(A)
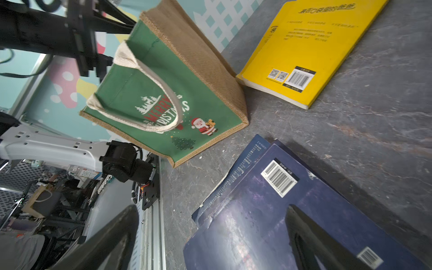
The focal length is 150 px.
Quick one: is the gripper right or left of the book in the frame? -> left
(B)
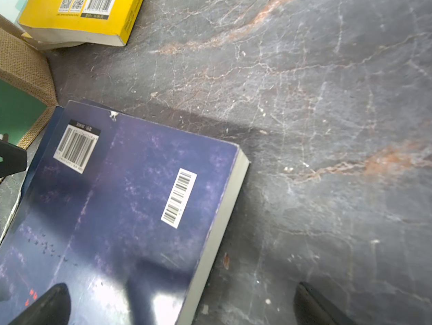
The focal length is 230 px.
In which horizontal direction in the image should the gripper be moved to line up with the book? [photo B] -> left
